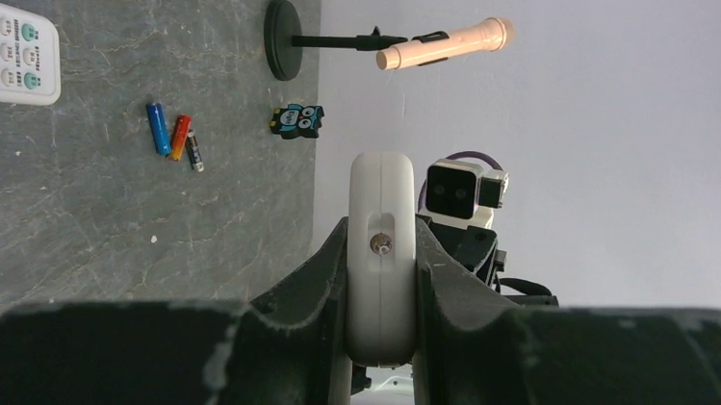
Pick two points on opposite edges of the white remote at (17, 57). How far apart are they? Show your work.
Real size ≈ 4.8 cm
Edges: (17, 9), (17, 102)
Size in pixels = 102 − 9 = 93 px
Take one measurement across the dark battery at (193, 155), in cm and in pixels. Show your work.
Real size ≈ 3.9 cm
Edges: (188, 132), (198, 171)
Size in pixels = √((198 − 188)² + (171 − 132)²) = 40 px
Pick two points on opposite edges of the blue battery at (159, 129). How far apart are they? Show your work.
Real size ≈ 4.5 cm
Edges: (153, 103), (165, 155)
Size in pixels = √((165 − 153)² + (155 − 103)²) = 53 px
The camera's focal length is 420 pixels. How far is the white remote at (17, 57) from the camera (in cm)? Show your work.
Depth = focal length × real size ÷ size in pixels = 420 × 4.8 ÷ 93 = 21.7 cm
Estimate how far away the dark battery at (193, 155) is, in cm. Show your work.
Depth = focal length × real size ÷ size in pixels = 420 × 3.9 ÷ 40 = 41.0 cm
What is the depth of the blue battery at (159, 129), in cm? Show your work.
Depth = focal length × real size ÷ size in pixels = 420 × 4.5 ÷ 53 = 35.7 cm
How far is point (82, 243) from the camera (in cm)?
28.1
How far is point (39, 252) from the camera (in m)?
0.251
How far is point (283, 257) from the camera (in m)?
0.662
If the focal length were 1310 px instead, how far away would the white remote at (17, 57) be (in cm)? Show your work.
Depth = focal length × real size ÷ size in pixels = 1310 × 4.8 ÷ 93 = 67.6 cm
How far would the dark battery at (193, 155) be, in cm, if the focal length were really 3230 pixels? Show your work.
Depth = focal length × real size ÷ size in pixels = 3230 × 3.9 ÷ 40 = 314.9 cm
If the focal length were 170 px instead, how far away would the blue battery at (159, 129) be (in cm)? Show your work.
Depth = focal length × real size ÷ size in pixels = 170 × 4.5 ÷ 53 = 14.4 cm
